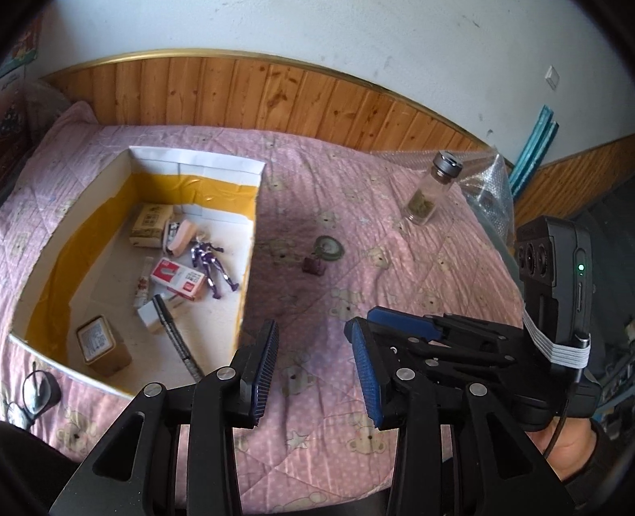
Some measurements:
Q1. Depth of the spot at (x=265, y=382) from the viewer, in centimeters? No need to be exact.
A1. The camera is 8 centimeters from the spot at (x=265, y=382).

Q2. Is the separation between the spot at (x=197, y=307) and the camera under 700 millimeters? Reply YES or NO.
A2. YES.

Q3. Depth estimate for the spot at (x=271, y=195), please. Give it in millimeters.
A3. Approximately 471 millimeters.

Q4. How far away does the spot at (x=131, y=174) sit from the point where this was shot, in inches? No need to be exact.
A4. About 12 inches.

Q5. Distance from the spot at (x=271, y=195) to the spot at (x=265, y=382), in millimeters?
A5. Around 428 millimeters.

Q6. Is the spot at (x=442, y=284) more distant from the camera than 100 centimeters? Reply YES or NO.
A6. NO.

